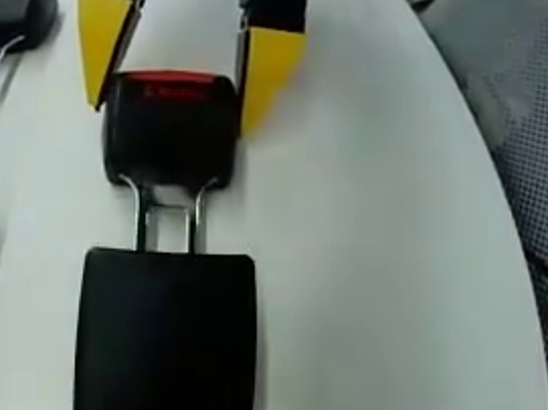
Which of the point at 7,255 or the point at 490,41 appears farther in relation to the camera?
the point at 490,41

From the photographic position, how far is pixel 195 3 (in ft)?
0.787

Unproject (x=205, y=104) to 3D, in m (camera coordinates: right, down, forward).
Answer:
(-0.024, -0.038, 0.155)

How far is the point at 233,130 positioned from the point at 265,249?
0.047 metres

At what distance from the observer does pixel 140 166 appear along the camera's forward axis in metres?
0.148

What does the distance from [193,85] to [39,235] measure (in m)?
0.082

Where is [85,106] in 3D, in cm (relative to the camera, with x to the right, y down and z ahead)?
(-8.3, -4.7, 17.8)

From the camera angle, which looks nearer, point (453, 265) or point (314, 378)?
point (314, 378)

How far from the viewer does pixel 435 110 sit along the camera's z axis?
9.55 inches

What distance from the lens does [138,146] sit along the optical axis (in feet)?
0.479

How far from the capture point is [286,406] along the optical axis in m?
0.136

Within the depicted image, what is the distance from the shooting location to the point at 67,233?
0.476 feet

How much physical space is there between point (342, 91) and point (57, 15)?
0.167 m

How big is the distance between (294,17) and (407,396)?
15.2 centimetres

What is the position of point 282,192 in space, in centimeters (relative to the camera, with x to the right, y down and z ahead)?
(0.4, -0.5, 18.0)

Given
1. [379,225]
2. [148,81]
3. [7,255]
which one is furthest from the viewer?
[379,225]

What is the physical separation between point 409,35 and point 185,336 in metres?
0.263

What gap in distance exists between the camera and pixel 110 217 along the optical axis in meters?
0.153

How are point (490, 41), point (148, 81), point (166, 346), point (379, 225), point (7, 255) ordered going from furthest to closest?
point (490, 41), point (379, 225), point (148, 81), point (7, 255), point (166, 346)

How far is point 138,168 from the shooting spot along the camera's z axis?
0.486ft

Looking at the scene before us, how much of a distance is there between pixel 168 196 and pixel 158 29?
0.372 ft

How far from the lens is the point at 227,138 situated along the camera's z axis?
0.157 m

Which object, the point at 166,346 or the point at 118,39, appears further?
the point at 118,39
